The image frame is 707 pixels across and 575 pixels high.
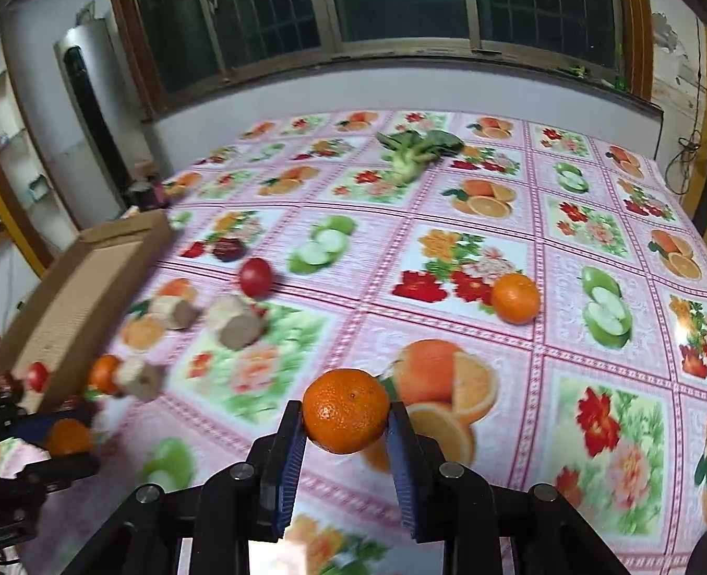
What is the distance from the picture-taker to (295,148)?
0.523 m

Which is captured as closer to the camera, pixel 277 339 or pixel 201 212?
pixel 277 339

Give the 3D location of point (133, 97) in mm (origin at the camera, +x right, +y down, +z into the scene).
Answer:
(-1379, -1289, 1441)

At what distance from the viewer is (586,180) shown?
33.7cm

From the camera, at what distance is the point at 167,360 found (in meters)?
0.215

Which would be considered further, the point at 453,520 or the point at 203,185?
the point at 203,185

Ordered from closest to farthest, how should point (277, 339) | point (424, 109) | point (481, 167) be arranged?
point (277, 339) → point (481, 167) → point (424, 109)

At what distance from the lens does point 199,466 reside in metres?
0.151

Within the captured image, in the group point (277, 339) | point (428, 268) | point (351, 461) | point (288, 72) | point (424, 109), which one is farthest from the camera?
point (288, 72)

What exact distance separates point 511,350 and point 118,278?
349mm

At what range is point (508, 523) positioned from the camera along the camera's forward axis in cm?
5.6

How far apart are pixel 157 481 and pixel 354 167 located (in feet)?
1.334

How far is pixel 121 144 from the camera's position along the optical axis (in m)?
1.440

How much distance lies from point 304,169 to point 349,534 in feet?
1.393

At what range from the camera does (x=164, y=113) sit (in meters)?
1.573

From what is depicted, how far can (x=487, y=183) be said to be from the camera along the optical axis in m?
0.341

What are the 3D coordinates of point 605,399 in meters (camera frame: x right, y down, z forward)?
(0.156, 0.062, 0.143)

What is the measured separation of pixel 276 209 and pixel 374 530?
12.85 inches

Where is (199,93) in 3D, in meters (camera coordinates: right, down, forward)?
(-0.892, -1.198, 1.505)

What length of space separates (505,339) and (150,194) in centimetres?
49.9

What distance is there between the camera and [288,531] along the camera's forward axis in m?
0.122

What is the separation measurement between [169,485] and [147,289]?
0.718 feet

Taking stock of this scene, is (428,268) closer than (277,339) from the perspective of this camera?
No
